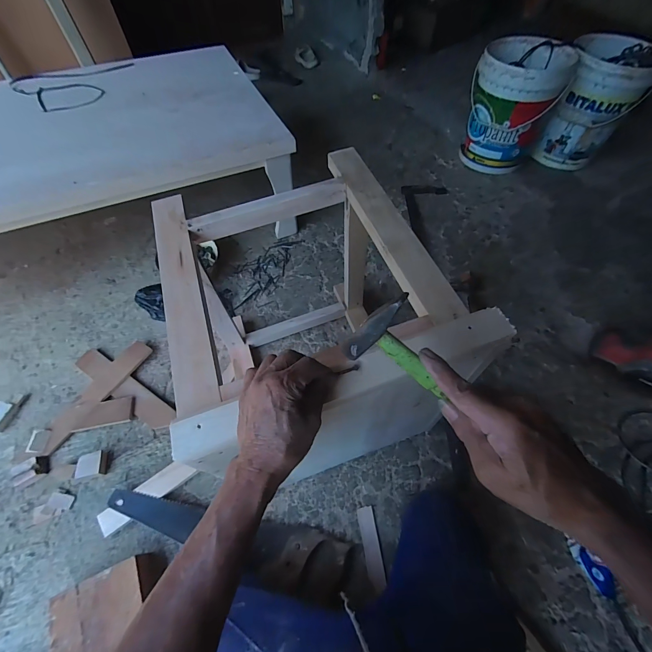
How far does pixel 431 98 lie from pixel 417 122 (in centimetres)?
24.2

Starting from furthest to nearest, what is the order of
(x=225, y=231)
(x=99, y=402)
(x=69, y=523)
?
(x=99, y=402) → (x=69, y=523) → (x=225, y=231)

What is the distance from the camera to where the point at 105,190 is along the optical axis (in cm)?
81.0

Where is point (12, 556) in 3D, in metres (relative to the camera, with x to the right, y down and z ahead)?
(-0.654, 0.480, 0.694)

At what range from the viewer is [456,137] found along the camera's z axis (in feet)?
4.939

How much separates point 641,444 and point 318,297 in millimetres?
904

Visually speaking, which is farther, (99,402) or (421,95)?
(421,95)

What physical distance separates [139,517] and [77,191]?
0.782 meters

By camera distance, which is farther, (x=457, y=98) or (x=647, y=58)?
(x=457, y=98)

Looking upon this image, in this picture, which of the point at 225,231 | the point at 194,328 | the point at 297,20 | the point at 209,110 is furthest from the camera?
the point at 297,20

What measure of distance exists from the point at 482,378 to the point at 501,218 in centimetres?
67.4

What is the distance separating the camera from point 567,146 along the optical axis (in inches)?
50.69

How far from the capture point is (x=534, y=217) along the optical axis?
122.3 cm

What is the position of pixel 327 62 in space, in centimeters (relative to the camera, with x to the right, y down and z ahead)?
(0.9, -155.4, 195.7)

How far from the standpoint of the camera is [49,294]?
3.449 ft

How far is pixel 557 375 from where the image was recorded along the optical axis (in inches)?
35.41

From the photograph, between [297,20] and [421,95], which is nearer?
[421,95]

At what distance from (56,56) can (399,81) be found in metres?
1.616

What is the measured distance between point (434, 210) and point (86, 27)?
1593mm

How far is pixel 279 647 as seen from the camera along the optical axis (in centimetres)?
46.5

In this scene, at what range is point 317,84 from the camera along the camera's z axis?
5.743ft

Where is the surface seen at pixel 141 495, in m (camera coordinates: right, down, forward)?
(-0.403, 0.370, 0.726)

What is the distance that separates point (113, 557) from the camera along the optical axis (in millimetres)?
690
